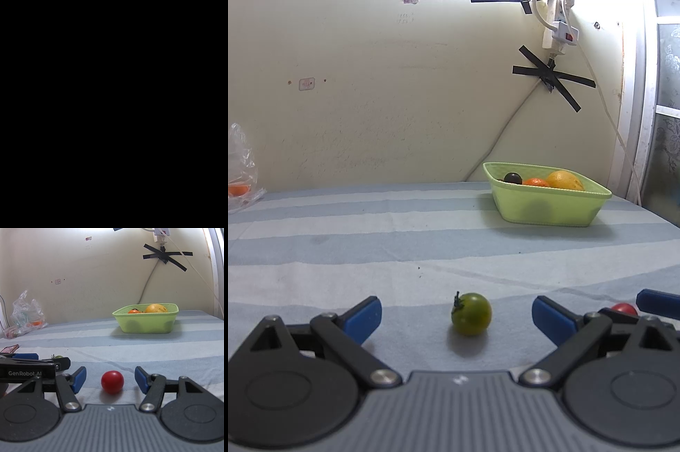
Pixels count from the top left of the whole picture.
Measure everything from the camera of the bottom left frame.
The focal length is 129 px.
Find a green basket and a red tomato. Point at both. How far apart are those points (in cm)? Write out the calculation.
Green basket: pixel (147, 326), depth ~ 29.6 cm
Red tomato: pixel (112, 382), depth ~ 14.6 cm
Difference in the image plane ~ 11.8 cm
Depth difference = 29.6 - 14.6 = 15.0 cm
Distance = sqrt(difference in the image plane**2 + depth difference**2) = sqrt(11.8**2 + 15.0**2) = 19.1 cm
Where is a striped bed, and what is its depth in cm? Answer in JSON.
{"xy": [173, 352], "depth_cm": 21.0}
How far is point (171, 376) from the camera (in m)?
0.158
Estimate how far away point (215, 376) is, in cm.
12.8
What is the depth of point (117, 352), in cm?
24.7
